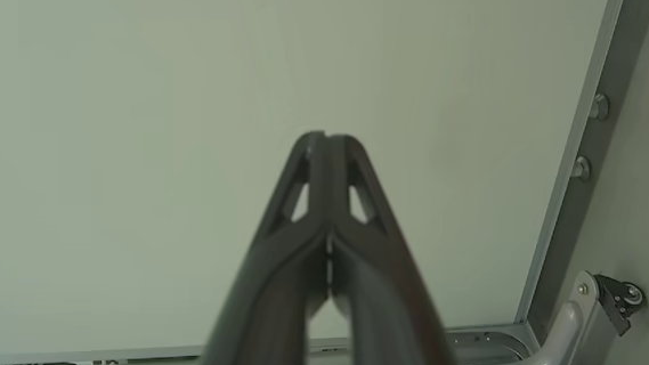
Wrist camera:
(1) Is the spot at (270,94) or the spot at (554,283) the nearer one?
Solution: spot at (270,94)
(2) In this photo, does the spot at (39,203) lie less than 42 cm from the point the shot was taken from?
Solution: No.
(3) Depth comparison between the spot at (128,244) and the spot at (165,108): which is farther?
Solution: spot at (128,244)
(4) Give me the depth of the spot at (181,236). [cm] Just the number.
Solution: 79.1
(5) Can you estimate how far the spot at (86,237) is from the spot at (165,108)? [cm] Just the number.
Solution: 23.3
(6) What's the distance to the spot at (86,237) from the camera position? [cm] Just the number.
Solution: 77.1
